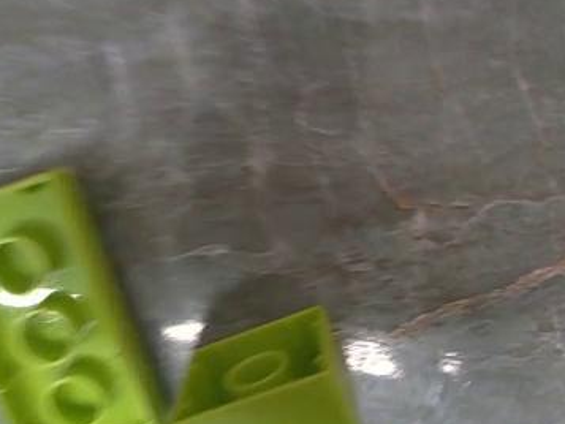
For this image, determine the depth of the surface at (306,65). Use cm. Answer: 12.4 cm.
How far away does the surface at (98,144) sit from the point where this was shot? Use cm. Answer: 12.8 cm.
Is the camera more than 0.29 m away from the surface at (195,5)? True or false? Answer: False.
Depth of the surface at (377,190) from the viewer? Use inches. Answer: 5.1 in.
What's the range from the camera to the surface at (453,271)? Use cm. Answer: 13.3 cm.
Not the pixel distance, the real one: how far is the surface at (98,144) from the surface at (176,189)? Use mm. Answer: 19 mm.
